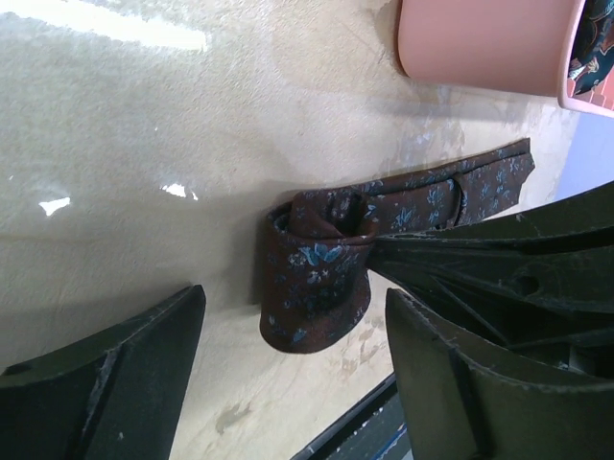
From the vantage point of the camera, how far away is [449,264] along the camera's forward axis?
0.158 metres

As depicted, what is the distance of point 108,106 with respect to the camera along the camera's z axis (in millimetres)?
108

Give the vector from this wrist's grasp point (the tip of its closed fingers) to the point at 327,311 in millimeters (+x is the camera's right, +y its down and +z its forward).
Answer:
(14, 8, 7)

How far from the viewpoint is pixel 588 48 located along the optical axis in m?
0.181

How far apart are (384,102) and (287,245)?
110 millimetres

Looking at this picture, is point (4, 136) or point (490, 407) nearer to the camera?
point (490, 407)

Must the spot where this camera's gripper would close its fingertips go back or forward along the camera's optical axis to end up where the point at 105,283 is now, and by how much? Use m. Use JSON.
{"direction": "back", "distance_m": 0.026}

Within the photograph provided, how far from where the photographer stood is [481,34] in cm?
16.2

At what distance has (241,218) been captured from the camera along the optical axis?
0.157 meters

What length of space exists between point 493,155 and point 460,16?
0.214 m

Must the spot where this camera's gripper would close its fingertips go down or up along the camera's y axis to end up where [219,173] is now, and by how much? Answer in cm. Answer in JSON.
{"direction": "up", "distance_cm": 4.7}

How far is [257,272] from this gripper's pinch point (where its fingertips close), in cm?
3.1

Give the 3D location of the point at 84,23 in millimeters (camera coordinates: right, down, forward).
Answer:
(-61, -56, 98)

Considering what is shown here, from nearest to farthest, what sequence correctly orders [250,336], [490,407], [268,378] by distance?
[490,407]
[250,336]
[268,378]

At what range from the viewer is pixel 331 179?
19.3 cm

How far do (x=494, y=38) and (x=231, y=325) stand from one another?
6.71 inches

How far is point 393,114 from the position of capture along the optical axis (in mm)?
217

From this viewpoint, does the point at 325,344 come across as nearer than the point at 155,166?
No

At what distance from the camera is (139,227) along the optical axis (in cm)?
12.6

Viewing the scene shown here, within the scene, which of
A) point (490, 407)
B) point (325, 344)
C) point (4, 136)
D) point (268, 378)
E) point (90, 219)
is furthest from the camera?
point (268, 378)

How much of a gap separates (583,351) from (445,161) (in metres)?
0.179

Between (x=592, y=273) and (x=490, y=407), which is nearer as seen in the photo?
(x=490, y=407)

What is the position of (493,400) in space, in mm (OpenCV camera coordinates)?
(30, 28, 61)

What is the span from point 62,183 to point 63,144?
0.011m

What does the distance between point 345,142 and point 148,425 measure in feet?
0.488

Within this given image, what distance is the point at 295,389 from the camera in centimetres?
22.7

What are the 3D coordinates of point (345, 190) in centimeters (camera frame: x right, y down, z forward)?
(1.7, -2.2, 19.1)
